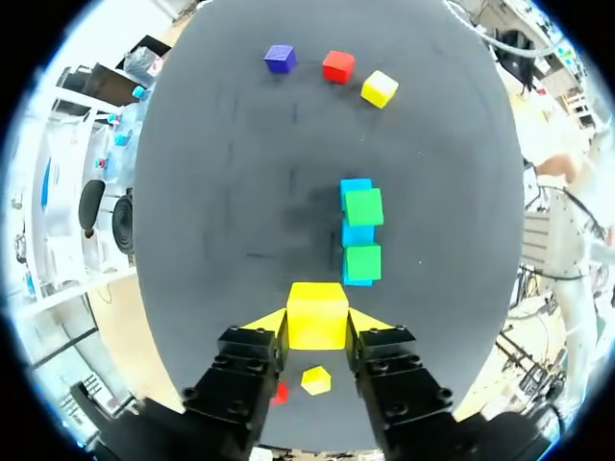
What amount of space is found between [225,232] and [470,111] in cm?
39.4

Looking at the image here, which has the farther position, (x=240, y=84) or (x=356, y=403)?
(x=356, y=403)

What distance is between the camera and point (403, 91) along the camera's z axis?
0.202 meters

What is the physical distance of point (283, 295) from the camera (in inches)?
9.53

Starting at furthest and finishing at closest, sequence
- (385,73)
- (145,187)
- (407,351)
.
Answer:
1. (145,187)
2. (385,73)
3. (407,351)

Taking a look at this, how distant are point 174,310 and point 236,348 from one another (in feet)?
0.965

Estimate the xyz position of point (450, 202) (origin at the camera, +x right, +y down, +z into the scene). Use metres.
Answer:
(0.169, -0.041, 0.215)

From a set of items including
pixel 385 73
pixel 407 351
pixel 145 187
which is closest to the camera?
pixel 407 351

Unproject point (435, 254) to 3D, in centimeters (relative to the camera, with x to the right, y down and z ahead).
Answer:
(15.0, 2.6, 22.3)

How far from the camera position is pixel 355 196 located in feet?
0.541

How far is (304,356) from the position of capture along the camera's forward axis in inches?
9.88

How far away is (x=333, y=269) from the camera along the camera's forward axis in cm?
23.4

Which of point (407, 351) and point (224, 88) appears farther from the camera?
point (224, 88)

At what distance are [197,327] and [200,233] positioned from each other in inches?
6.07

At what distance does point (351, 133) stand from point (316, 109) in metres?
0.053

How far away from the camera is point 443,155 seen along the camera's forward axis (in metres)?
0.208

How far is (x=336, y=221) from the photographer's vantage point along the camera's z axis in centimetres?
22.8

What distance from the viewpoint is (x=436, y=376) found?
244 mm

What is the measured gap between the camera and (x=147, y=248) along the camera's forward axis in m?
0.251

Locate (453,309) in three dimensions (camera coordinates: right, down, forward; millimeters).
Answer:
(197, 108, 229)

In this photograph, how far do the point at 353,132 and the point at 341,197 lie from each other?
0.086 m

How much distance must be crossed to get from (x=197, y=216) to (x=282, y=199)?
122mm

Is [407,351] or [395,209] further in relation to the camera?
[395,209]
